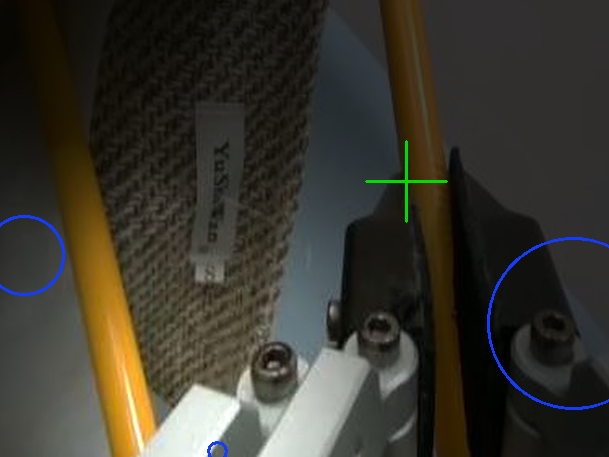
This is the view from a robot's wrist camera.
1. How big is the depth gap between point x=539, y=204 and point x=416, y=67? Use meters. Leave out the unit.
0.47
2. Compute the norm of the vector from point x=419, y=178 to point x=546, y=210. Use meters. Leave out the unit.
0.53
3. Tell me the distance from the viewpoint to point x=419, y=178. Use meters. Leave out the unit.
0.13
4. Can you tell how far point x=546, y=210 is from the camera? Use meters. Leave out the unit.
0.59
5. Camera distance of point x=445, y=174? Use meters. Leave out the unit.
0.13
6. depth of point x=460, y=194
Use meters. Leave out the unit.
0.12
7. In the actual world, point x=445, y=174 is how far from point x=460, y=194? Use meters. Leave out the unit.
0.01
